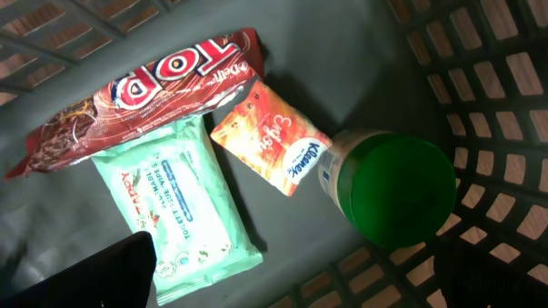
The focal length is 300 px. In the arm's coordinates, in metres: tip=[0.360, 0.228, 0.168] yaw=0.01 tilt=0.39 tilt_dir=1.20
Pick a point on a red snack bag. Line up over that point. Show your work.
Red snack bag: pixel (186, 84)
Where the gripper would land: (266, 175)
Offset right in the image ≈ -0.054 m
Offset up in the image ≈ 0.064 m
Image right, in the arm's axes = (cos(yaw), sin(yaw)) = (cos(0.01), sin(0.01)) = (1.000, 0.010)
Image up, in the arm's axes = (-sin(yaw), cos(yaw)) = (-0.010, 1.000)
Move = offset right · image right + offset up · image up = -0.054 · (1.000, 0.010) + 0.064 · (-0.010, 1.000) = (-0.055, 0.063) m
Goal = tip + move = (0.360, 0.228) + (-0.055, 0.063) = (0.305, 0.291) m
Distance to move = √((-0.055)² + 0.063²) = 0.084 m
Lined up before moving (within 0.02 m)? 0.084 ≥ 0.02, so no
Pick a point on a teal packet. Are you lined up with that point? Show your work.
Teal packet: pixel (160, 172)
Where the gripper would land: (266, 175)
Offset right in the image ≈ -0.076 m
Offset up in the image ≈ 0.002 m
Image right, in the arm's axes = (cos(yaw), sin(yaw)) = (cos(0.01), sin(0.01)) = (1.000, 0.010)
Image up, in the arm's axes = (-sin(yaw), cos(yaw)) = (-0.010, 1.000)
Move = offset right · image right + offset up · image up = -0.076 · (1.000, 0.010) + 0.002 · (-0.010, 1.000) = (-0.076, 0.001) m
Goal = tip + move = (0.360, 0.228) + (-0.076, 0.001) = (0.284, 0.229) m
Distance to move = √((-0.076)² + 0.001²) = 0.076 m
Lined up (within 0.02 m)? 0.076 ≥ 0.02, so no
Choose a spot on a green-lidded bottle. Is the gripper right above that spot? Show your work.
Green-lidded bottle: pixel (386, 172)
Where the gripper would land: (266, 175)
Offset right in the image ≈ 0.063 m
Offset up in the image ≈ 0.011 m
Image right, in the arm's axes = (cos(yaw), sin(yaw)) = (cos(0.01), sin(0.01)) = (1.000, 0.010)
Image up, in the arm's axes = (-sin(yaw), cos(yaw)) = (-0.010, 1.000)
Move = offset right · image right + offset up · image up = 0.063 · (1.000, 0.010) + 0.011 · (-0.010, 1.000) = (0.063, 0.012) m
Goal = tip + move = (0.360, 0.228) + (0.063, 0.012) = (0.423, 0.240) m
Distance to move = √(0.063² + 0.012²) = 0.064 m
Lined up (within 0.02 m)? 0.064 ≥ 0.02, so no
